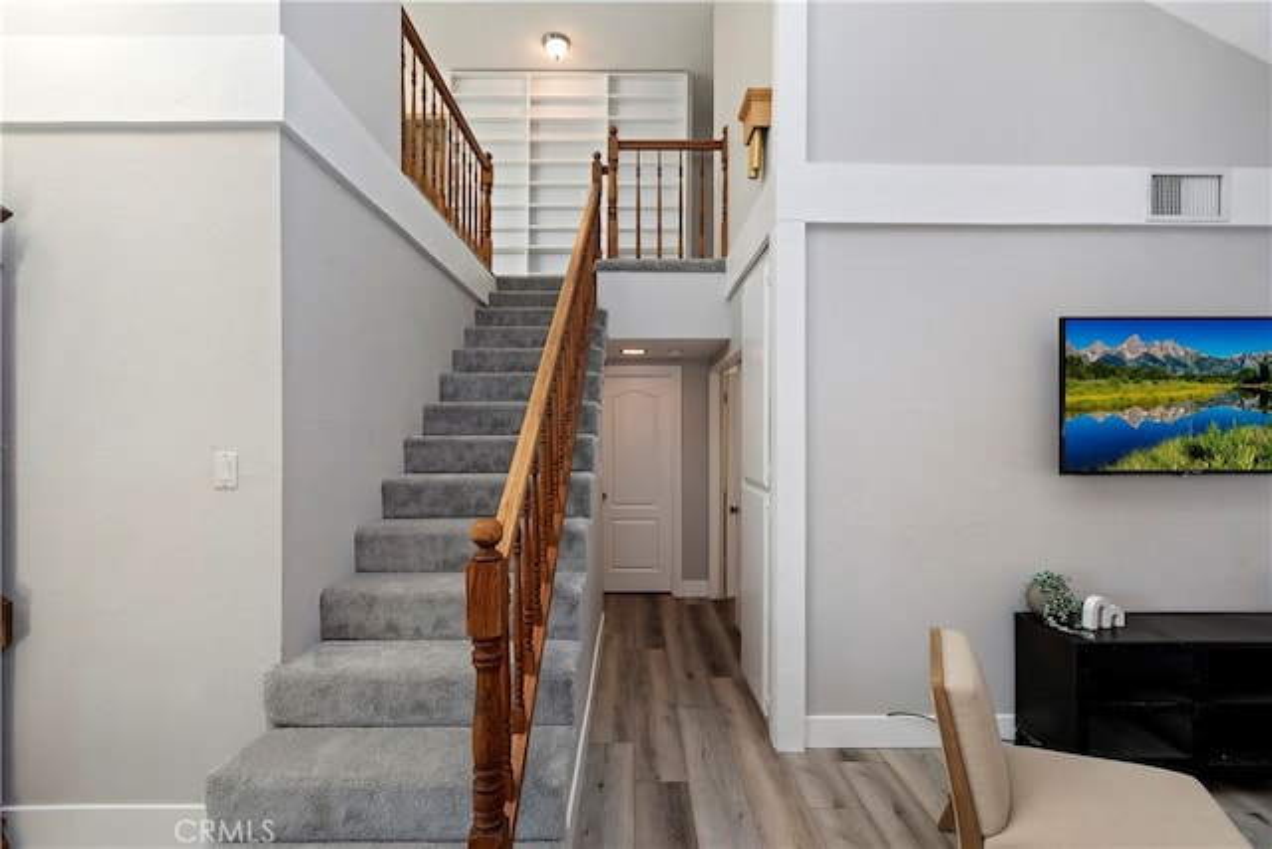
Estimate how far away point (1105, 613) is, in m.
2.685
